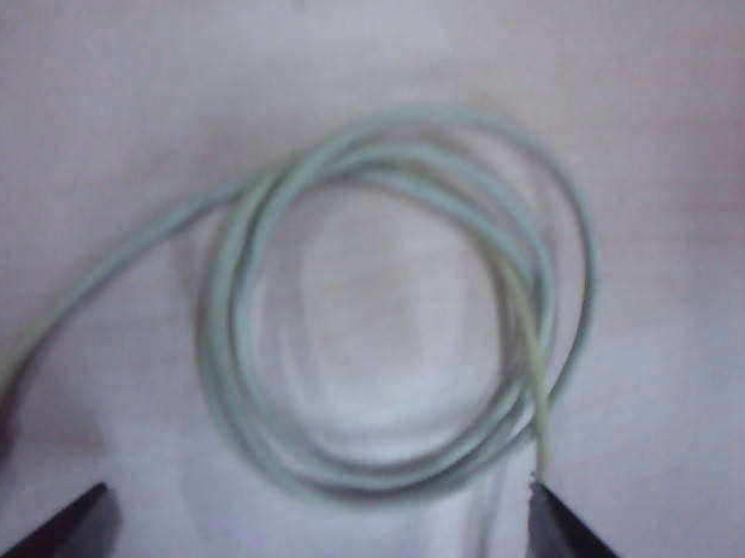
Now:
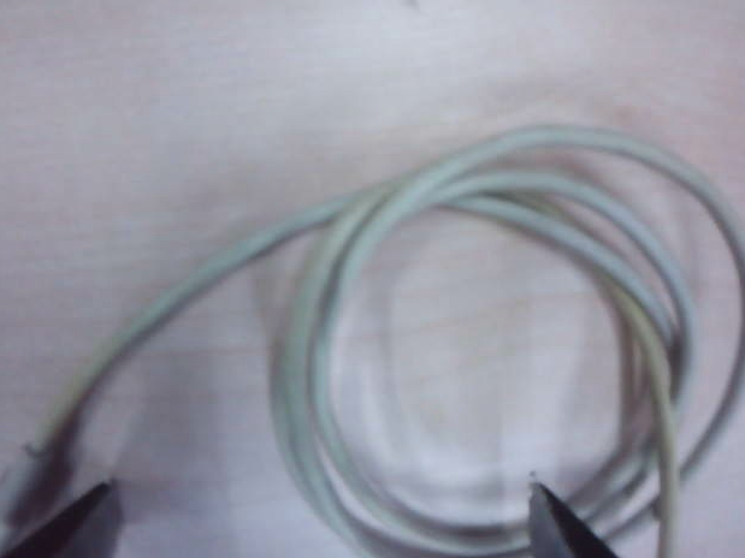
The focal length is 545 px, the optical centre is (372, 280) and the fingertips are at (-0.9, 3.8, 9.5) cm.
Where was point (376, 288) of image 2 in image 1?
[285, 254]
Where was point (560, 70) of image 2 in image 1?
[427, 59]
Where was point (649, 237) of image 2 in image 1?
[510, 201]
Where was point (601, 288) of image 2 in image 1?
[476, 246]
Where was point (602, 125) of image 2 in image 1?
[464, 106]
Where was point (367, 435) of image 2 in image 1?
[288, 389]
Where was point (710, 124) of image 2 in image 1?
[554, 104]
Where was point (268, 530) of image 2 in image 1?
[203, 483]
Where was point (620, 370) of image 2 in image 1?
[497, 316]
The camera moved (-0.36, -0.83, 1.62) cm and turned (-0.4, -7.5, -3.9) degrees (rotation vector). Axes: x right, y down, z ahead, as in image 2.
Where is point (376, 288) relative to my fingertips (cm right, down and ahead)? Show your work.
Match in image 1: (285, 254)
Lens distortion: small
Corrected for the turn = (285, 254) rotated by (0.4, 7.5, 3.9) degrees = (359, 247)
Disparity in y = 247 - 288 = -41 px
Pixels from centre = 247 - 280 = -33 px
Depth = (focal length * move down - pixels from centre * move ahead) / disparity = (545 * (-0.83) - (-33) * 1.62) / (-41) = (-452.35 - (-53.46)) / (-41) = -398.89 / (-41) = 9.7 cm
Right of the camera = (x - centre x) * depth / focal length = (376 - 372) * 9.7 / 545 = 0.1 cm
Down from the camera = (y - centre y) * depth / focal length = (288 - 280) * 9.7 / 545 = 0.1 cm
Offset = (right, down, depth) - fingertips = (0.1, 0.1, 9.7) - (-0.9, 3.8, 9.5) = (1.0, -3.7, 0.2) cm
Would closing now pinch that exact spot? no
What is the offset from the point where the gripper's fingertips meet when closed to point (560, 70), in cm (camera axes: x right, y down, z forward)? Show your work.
Match in image 1: (427, 59)
Lens distortion: small
Corrected for the turn = (427, 59) rotated by (0.4, 7.5, 3.9) degrees = (516, 56)
Disparity in x = 516 - 560 = -44 px
Pixels from centre = 516 - 372 = 144 px
Depth = (focal length * move right - pixels from centre * move ahead) / disparity = (545 * (-0.36) - 144 * 1.62) / (-44) = (-196.2 - 233.28) / (-44) = -429.48 / (-44) = 9.8 cm
Right of the camera = (x - centre x) * depth / focal length = (560 - 372) * 9.8 / 545 = 3.4 cm
Down from the camera = (y - centre y) * depth / focal length = (70 - 280) * 9.8 / 545 = -3.8 cm
Offset = (right, down, depth) - fingertips = (3.4, -3.8, 9.8) - (-0.9, 3.8, 9.5) = (4.3, -7.6, 0.3) cm
Would closing now pinch that exact spot? no
